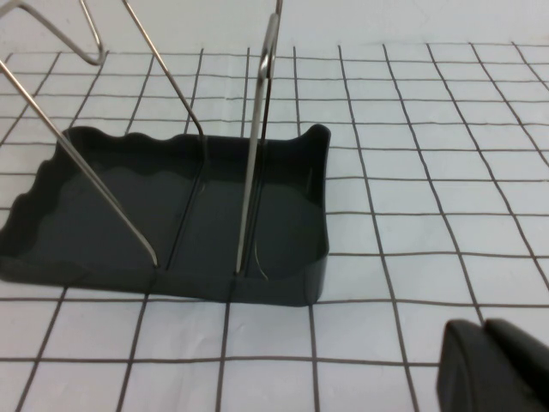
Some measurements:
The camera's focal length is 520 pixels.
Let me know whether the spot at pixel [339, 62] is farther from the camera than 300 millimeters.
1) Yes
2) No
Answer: 1
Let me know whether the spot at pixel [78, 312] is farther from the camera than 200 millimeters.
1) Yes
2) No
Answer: 1
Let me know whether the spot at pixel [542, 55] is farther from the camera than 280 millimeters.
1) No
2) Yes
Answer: 2
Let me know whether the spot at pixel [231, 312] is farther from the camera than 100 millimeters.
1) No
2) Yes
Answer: 2
